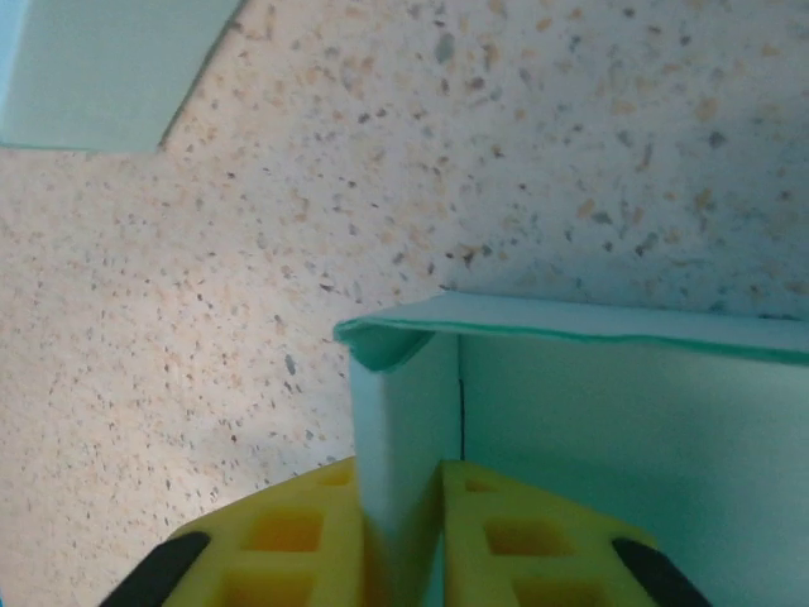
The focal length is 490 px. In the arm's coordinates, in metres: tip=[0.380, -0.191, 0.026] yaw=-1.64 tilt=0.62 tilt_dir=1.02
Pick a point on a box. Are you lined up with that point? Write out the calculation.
Box: pixel (405, 404)
Where the gripper would land if it went straight down: (454, 447)
Error right in the image: about 0.009 m (as if seen from straight overhead; perspective puts the point's pixel left of the landing spot)
Error up in the image: about 0.024 m
Image right, in the arm's axes = (cos(yaw), sin(yaw)) = (cos(-1.64), sin(-1.64)) = (-0.069, -0.998)
Image up, in the arm's axes = (-sin(yaw), cos(yaw)) = (0.998, -0.069)
Move = error right * image right + error up * image up = 0.009 * (-0.069, -0.998) + 0.024 * (0.998, -0.069) = (0.023, -0.011) m
Goal = tip + move = (0.380, -0.191) + (0.023, -0.011) = (0.403, -0.202) m
Length of the move = sqrt(0.023^2 + (-0.011)^2) = 0.025 m
Lined up (within 0.02 m)? 0.025 >= 0.02, so no
